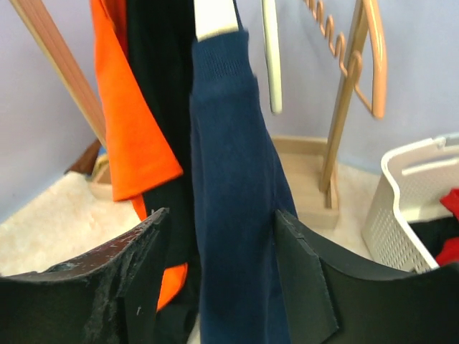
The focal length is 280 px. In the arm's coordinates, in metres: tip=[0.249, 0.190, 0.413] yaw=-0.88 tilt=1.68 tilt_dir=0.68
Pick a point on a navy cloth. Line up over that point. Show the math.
Navy cloth: pixel (239, 182)
Going straight down, the gripper lands at: (222, 212)
Error right in the image: about 0.010 m
Error up in the image: about -0.002 m
Image right, in the arm's axes = (cos(yaw), sin(yaw)) = (cos(-0.88), sin(-0.88)) = (0.637, -0.771)
Image up, in the arm's axes = (-sin(yaw), cos(yaw)) = (0.771, 0.637)
Move = error right * image right + error up * image up = 0.010 * (0.637, -0.771) + (-0.002) * (0.771, 0.637) = (0.005, -0.009) m
Goal = tip + move = (0.249, 0.190) + (0.005, -0.009) = (0.254, 0.181) m
Distance to move = sqrt(0.005^2 + (-0.009)^2) = 0.010 m
Lined up before moving (within 0.02 m)? 0.010 < 0.02, so yes
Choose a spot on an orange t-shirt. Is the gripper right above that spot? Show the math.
Orange t-shirt: pixel (144, 163)
Going straight down, the gripper lands at: (222, 212)
Error right in the image: about -0.076 m
Error up in the image: about 0.098 m
Image right, in the arm's axes = (cos(yaw), sin(yaw)) = (cos(-0.88), sin(-0.88)) = (0.637, -0.771)
Image up, in the arm's axes = (-sin(yaw), cos(yaw)) = (0.771, 0.637)
Move = error right * image right + error up * image up = -0.076 * (0.637, -0.771) + 0.098 * (0.771, 0.637) = (0.027, 0.121) m
Goal = tip + move = (0.249, 0.190) + (0.027, 0.121) = (0.276, 0.311) m
Distance to move = sqrt(0.027^2 + 0.121^2) = 0.124 m
Lined up (within 0.02 m)? 0.124 >= 0.02, so no
